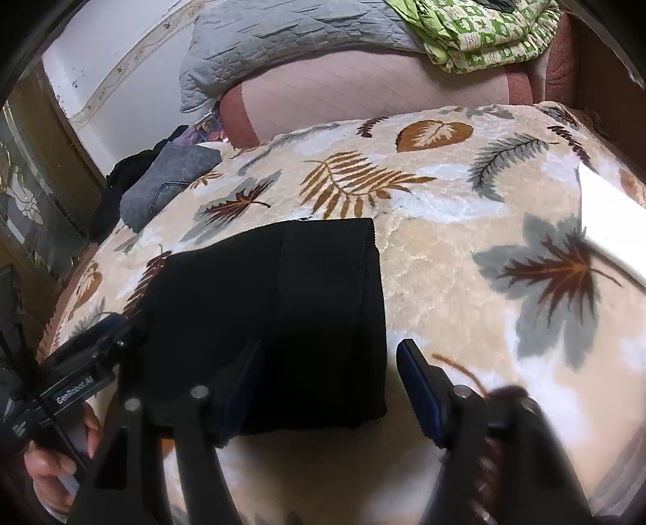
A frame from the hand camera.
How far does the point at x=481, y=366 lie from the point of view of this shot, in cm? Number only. 12.5
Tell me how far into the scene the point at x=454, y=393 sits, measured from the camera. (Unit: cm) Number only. 7.2
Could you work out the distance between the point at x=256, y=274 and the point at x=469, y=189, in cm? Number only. 22.6
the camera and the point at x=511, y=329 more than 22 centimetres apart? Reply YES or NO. NO
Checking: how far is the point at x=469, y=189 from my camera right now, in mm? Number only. 221
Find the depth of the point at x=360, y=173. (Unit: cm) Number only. 28.2
